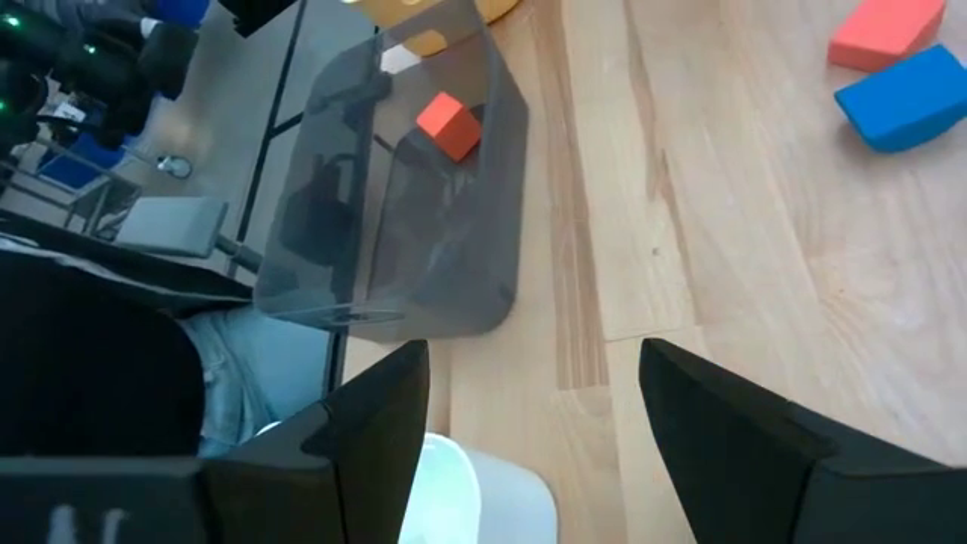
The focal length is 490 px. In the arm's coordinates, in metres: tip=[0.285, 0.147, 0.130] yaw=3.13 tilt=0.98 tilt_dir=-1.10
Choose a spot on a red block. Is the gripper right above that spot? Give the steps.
Red block: at (447, 121)
Going straight down, the gripper lands at: (688, 437)
Gap right in the image: about -0.105 m
Gap up in the image: about 0.204 m
Image right, in the arm's axes = (cos(yaw), sin(yaw)) = (cos(3.13), sin(3.13)) = (-1.000, 0.012)
Image up, in the arm's axes = (-sin(yaw), cos(yaw)) = (-0.012, -1.000)
Move = gap right * image right + gap up * image up = -0.105 * (-1.000, 0.012) + 0.204 * (-0.012, -1.000) = (0.103, -0.205) m
Goal = tip + move = (0.285, 0.147) + (0.103, -0.205) = (0.388, -0.058) m
Distance to move = sqrt(0.103^2 + (-0.205)^2) = 0.229 m
Lined up (within 0.02 m)? 0.229 >= 0.02, so no
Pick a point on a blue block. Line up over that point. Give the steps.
Blue block: at (904, 105)
Going straight down, the gripper lands at: (688, 437)
Gap right in the image: about 0.110 m
Gap up in the image: about 0.117 m
Image right, in the arm's axes = (cos(yaw), sin(yaw)) = (cos(3.13), sin(3.13)) = (-1.000, 0.012)
Image up, in the arm's axes = (-sin(yaw), cos(yaw)) = (-0.012, -1.000)
Move = gap right * image right + gap up * image up = 0.110 * (-1.000, 0.012) + 0.117 * (-0.012, -1.000) = (-0.111, -0.116) m
Goal = tip + move = (0.285, 0.147) + (-0.111, -0.116) = (0.174, 0.031) m
Distance to move = sqrt((-0.111)^2 + (-0.116)^2) = 0.161 m
Lined up before moving (within 0.02 m)? 0.161 >= 0.02, so no
